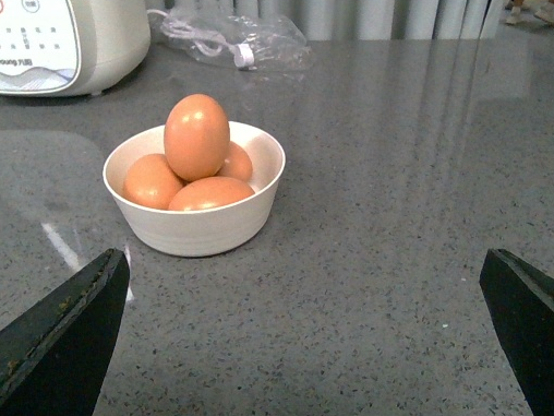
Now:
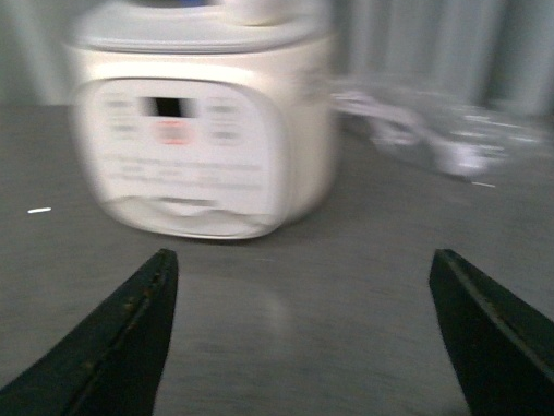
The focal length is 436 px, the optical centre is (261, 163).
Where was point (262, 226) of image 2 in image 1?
[72, 81]
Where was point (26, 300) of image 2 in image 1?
out of view
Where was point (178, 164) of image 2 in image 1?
[2, 30]
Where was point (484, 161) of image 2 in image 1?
[255, 52]
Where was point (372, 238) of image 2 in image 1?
[165, 101]
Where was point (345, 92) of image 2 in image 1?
[171, 22]
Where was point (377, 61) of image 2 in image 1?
[198, 0]
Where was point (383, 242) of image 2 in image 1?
[172, 103]
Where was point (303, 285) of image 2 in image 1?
[104, 123]
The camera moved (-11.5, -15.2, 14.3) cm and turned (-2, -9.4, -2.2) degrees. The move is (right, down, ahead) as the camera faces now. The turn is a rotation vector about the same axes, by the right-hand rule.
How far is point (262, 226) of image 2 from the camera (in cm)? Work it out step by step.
Match in image 1: (72, 81)
Lens distortion: small
Without the rotation = (72, 81) rotated by (2, 9.4, 2.2) degrees = (154, 64)
Parallax in y = 64 - 226 = -162 px
Pixels from centre = 64 - 163 = -99 px
Depth = (focal length * move down - pixels from centre * move ahead) / parallax = (436 * (-15.2) - (-99) * 14.3) / (-162) = (-6627.2 - (-1415.7)) / (-162) = -5211.5 / (-162) = 32.2 cm
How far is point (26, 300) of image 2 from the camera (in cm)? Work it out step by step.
Match in image 1: out of view, so can't triangulate
Estimated depth: about 33.1 cm
